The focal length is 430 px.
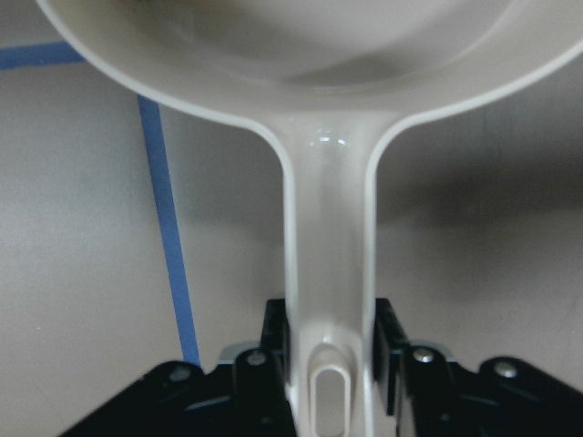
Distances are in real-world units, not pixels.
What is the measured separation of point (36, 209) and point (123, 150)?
0.06 m

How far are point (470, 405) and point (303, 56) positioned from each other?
0.15 metres

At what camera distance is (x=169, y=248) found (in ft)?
0.75

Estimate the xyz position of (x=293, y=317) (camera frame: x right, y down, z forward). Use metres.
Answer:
(-0.002, 0.035, 0.149)

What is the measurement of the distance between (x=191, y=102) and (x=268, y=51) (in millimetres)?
61

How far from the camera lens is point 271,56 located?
0.19 meters

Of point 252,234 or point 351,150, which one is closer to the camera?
point 351,150

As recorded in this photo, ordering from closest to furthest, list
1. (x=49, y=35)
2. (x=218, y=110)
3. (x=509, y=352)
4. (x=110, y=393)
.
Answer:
(x=218, y=110) → (x=49, y=35) → (x=509, y=352) → (x=110, y=393)

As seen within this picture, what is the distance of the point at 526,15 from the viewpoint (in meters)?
0.17

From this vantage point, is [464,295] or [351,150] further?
[464,295]

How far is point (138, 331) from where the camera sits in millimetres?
246

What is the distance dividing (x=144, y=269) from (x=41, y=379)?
10.6 cm

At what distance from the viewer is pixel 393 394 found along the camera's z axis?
123 mm

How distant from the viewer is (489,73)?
0.524ft

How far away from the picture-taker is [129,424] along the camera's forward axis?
85 millimetres

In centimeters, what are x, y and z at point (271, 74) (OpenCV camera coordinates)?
(-1.2, -6.4, 18.9)

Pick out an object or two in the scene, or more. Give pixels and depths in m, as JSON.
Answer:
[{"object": "dustpan handle", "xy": [330, 274], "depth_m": 0.152}]

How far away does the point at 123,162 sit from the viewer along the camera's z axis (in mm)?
217
